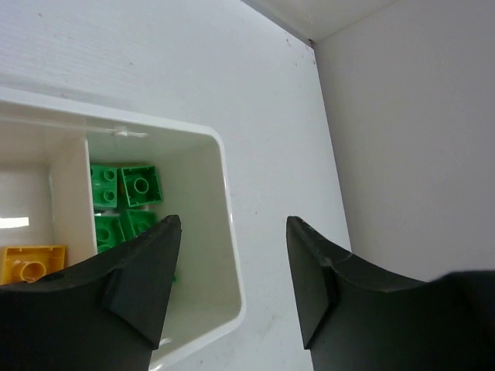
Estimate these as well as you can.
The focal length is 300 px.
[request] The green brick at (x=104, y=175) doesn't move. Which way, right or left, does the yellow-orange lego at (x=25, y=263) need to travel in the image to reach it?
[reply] Right
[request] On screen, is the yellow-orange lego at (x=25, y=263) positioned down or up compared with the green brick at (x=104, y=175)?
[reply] Down
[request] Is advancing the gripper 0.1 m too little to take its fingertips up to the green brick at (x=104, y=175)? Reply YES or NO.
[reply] NO
